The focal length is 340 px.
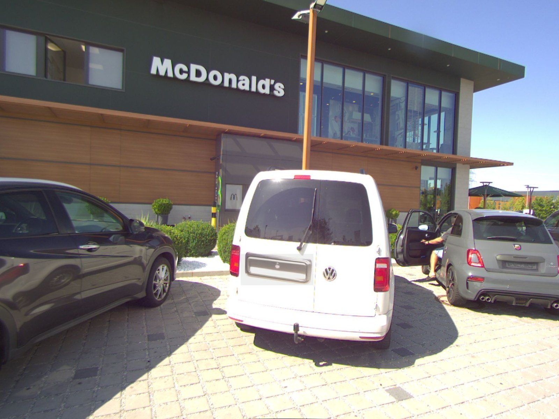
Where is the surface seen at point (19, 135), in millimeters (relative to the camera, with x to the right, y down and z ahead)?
(-8766, -2388, 11832)

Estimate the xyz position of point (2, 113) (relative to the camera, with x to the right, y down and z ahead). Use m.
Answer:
(-9.12, -3.04, 11.59)

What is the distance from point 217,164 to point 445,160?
13380mm

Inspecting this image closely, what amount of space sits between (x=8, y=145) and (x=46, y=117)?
148 centimetres

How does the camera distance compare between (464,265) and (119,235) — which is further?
(464,265)

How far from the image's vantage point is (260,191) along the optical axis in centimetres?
382

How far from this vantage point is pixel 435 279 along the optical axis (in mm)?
6665

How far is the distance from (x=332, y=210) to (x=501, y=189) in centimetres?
2379

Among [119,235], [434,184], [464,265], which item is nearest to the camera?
[119,235]

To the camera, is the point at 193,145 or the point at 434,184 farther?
the point at 434,184

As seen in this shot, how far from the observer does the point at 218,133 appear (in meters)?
14.2

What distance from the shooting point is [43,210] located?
2.99 metres

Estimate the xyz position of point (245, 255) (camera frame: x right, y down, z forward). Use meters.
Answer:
(-0.33, 0.44, 3.40)

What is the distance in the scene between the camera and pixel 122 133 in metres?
13.0

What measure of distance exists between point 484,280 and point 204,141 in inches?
462

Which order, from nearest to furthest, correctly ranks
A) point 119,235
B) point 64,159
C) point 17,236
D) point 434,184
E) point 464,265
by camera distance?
point 17,236, point 119,235, point 464,265, point 64,159, point 434,184

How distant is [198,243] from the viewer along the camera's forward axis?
8048 mm

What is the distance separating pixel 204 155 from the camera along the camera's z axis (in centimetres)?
1425

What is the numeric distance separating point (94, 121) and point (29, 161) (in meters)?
2.48

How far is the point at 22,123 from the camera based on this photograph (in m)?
11.8

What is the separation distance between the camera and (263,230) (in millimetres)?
3382

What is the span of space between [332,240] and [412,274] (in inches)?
190

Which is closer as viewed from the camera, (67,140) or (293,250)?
(293,250)
